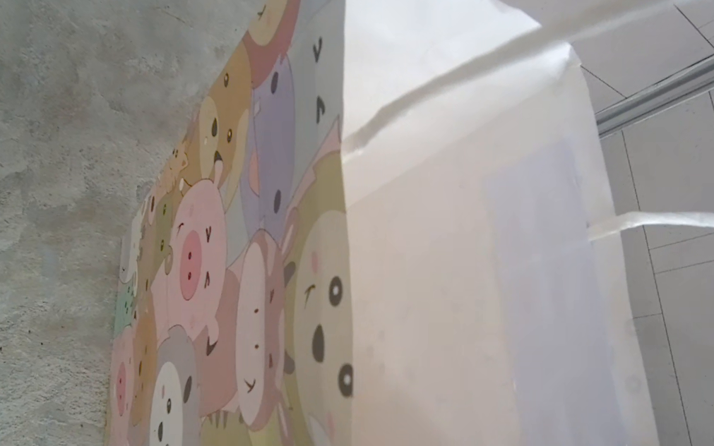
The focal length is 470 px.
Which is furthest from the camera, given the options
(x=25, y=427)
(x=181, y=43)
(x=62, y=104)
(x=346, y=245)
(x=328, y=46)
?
(x=181, y=43)

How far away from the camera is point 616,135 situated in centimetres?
92.3

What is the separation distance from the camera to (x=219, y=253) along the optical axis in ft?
0.558

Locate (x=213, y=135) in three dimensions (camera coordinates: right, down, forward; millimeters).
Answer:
(-58, -32, 188)

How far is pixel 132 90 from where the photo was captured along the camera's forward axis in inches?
14.46

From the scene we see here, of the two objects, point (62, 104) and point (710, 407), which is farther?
point (710, 407)

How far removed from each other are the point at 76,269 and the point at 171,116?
0.141 meters

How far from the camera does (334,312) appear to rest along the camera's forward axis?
9.2cm

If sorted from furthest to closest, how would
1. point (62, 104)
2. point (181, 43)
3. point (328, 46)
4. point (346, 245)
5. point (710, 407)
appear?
point (710, 407), point (181, 43), point (62, 104), point (328, 46), point (346, 245)

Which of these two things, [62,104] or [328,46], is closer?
[328,46]

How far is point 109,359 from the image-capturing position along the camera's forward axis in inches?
11.60

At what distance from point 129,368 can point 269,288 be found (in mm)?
169

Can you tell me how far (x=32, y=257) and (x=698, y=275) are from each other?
88.7cm

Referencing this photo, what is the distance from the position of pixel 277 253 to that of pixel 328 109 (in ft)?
0.125

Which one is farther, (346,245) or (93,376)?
(93,376)

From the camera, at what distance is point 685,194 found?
814mm

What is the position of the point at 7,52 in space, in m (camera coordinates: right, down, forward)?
(-0.240, -0.109, 0.318)

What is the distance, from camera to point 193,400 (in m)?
0.168

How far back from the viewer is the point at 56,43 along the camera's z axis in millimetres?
342

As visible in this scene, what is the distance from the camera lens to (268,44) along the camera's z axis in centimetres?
14.9

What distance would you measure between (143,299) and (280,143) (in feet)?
0.513

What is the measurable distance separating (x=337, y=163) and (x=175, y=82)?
0.343 metres

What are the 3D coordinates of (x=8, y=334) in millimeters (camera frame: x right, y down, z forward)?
(-211, 63, 265)
